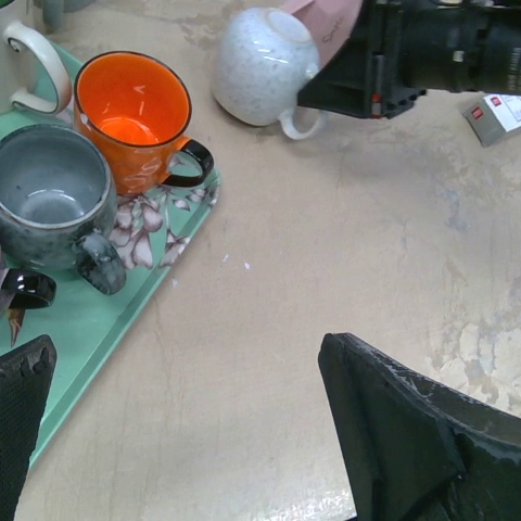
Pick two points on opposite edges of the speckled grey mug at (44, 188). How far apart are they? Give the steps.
Actual size ≈ 10.0 cm
Endpoints: (37, 125), (55, 269)
Size in pixels = √((55 − 37)² + (269 − 125)²) = 145 px
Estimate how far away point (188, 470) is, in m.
0.363
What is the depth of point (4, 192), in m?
0.329
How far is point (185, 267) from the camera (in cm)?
41.7
